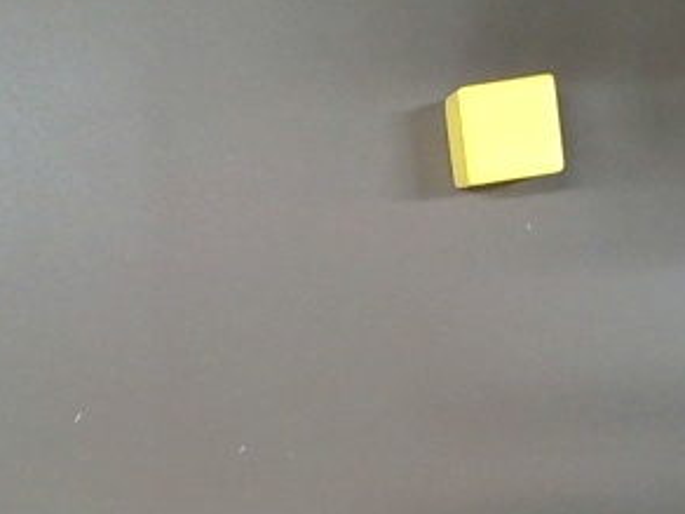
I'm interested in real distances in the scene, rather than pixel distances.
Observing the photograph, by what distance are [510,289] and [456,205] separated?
58 mm

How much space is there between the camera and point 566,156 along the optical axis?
53.5cm

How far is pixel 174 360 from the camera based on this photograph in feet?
1.731

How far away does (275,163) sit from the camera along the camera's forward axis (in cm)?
52.7

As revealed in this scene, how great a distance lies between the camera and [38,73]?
51.8 cm

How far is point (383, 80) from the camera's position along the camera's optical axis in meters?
0.528

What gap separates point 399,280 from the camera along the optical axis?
1.748 ft

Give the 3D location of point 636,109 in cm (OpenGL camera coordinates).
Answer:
(16.5, 8.2, -53.6)

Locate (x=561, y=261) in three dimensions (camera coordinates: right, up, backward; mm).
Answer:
(126, -4, -537)

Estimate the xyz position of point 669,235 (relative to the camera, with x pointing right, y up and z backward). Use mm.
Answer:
(188, 11, -540)

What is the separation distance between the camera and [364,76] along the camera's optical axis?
52.8 centimetres

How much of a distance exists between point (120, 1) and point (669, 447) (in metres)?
0.410

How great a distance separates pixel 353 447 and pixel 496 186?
0.172 m

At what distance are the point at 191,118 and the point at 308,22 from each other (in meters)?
0.084

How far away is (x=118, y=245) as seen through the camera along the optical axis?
0.524 m

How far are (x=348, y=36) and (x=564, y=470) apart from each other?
28.2cm

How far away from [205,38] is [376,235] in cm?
14.6

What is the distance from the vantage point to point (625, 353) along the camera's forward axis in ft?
1.774
